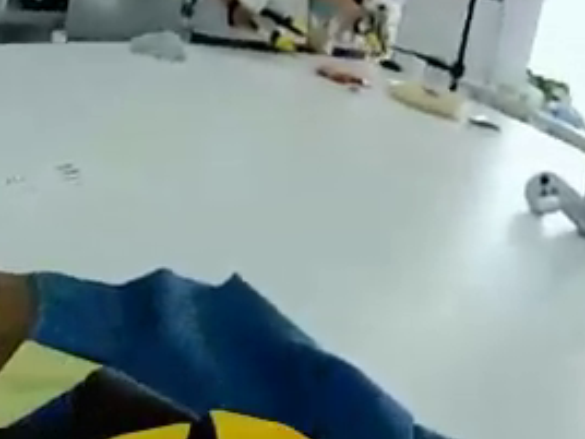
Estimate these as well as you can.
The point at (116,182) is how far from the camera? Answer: In camera coordinates, the point at (116,182) has a depth of 312 mm.
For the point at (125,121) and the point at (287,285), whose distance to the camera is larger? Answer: As for the point at (125,121) and the point at (287,285), the farther away is the point at (125,121).
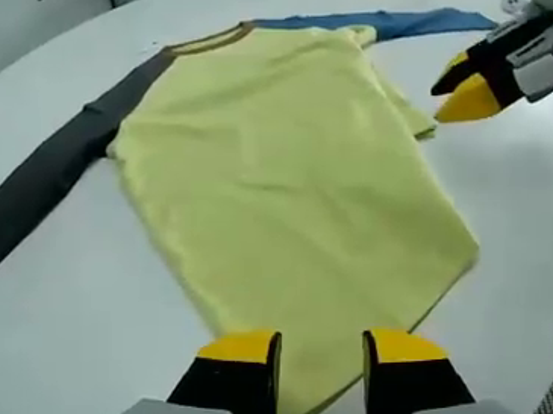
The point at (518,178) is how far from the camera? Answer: In camera coordinates, the point at (518,178) has a depth of 186 mm.
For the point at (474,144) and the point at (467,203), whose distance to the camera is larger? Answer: As for the point at (474,144) and the point at (467,203), the farther away is the point at (474,144).
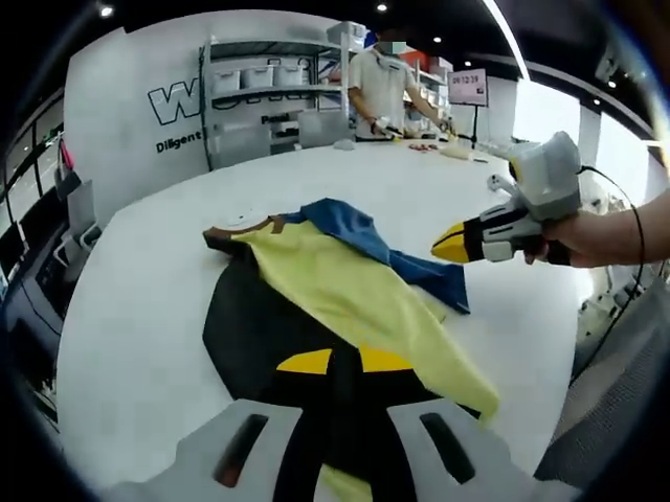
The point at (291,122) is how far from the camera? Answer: In camera coordinates, the point at (291,122) has a depth of 2190 mm.
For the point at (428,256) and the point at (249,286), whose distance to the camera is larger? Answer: As for the point at (428,256) and the point at (249,286), the farther away is the point at (428,256).
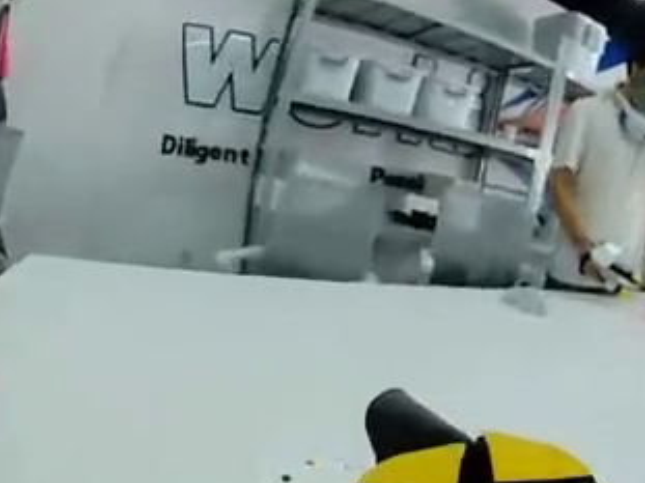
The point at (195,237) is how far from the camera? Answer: In camera coordinates, the point at (195,237) has a depth of 2506 mm.
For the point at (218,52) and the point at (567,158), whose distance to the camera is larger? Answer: As for the point at (218,52) and the point at (567,158), the farther away is the point at (218,52).
